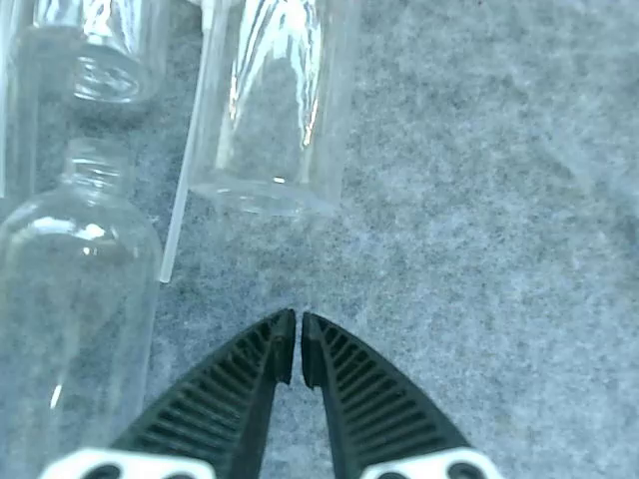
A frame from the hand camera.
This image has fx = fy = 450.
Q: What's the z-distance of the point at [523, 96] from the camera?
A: Estimated at 14.3 cm.
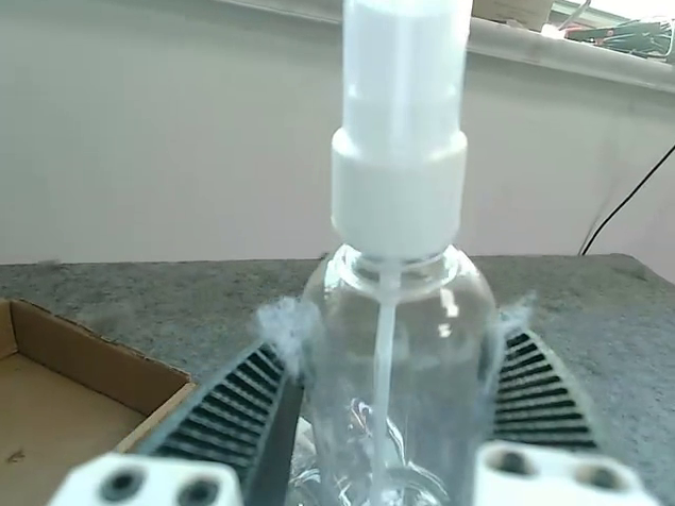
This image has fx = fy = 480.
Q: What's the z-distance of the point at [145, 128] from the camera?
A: Estimated at 40.7 cm.
